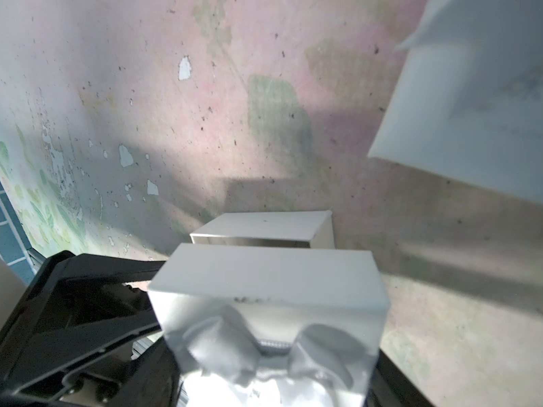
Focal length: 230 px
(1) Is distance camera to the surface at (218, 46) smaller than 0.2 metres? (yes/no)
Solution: yes
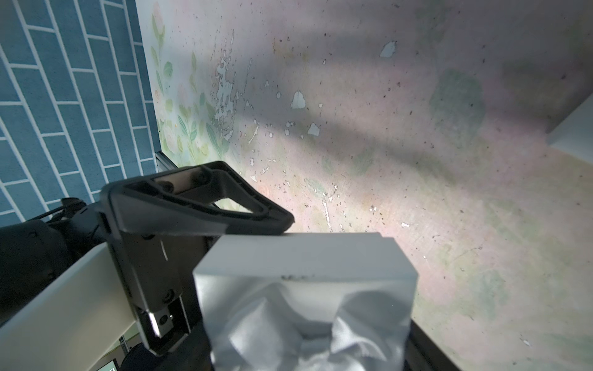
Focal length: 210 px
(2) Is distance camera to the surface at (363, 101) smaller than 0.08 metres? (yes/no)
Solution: no
